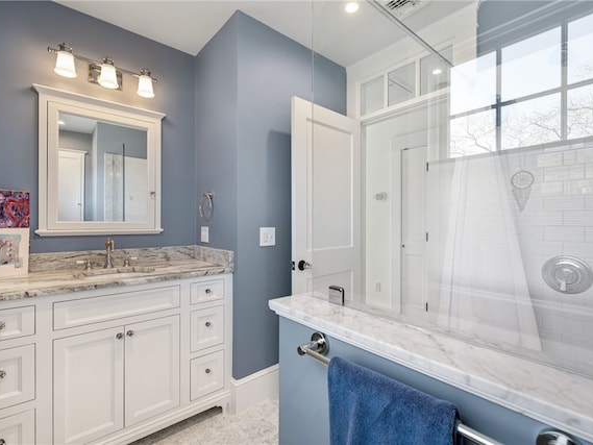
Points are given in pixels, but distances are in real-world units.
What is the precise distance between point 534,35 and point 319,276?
5.28 feet

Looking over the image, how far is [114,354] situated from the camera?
56.9 inches

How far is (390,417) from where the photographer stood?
0.60 metres

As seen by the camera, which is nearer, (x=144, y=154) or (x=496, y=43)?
(x=496, y=43)

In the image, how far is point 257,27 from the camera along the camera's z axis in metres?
1.97

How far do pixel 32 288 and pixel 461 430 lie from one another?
1.68m

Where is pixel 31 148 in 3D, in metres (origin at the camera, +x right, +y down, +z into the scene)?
(-1.64, -0.46, 1.70)

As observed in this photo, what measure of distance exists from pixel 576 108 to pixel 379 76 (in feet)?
4.15

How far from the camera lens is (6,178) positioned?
1618 mm

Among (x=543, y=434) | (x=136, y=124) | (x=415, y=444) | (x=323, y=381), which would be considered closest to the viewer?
(x=543, y=434)

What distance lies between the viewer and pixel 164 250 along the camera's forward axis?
219cm

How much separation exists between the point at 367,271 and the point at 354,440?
1317mm

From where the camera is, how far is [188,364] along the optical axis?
1694 mm

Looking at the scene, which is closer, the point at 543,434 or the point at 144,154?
the point at 543,434

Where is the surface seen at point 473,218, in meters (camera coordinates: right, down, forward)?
(0.82, -0.02, 1.33)

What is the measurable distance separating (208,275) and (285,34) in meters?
1.84

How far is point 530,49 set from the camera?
130 cm

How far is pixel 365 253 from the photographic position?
83.7 inches

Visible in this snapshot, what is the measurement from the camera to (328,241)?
6.82ft

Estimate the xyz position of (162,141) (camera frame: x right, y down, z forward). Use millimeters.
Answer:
(-1060, -640, 2191)

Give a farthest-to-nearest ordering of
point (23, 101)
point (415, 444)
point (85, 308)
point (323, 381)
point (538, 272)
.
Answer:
point (23, 101) → point (85, 308) → point (538, 272) → point (323, 381) → point (415, 444)

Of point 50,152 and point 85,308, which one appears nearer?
point 85,308

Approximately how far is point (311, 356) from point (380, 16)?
82.2 inches
